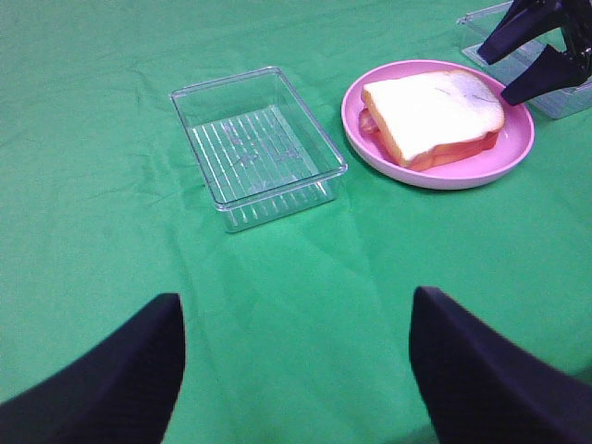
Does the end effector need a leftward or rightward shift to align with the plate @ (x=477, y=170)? right
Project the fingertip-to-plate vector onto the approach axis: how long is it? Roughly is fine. 37 centimeters
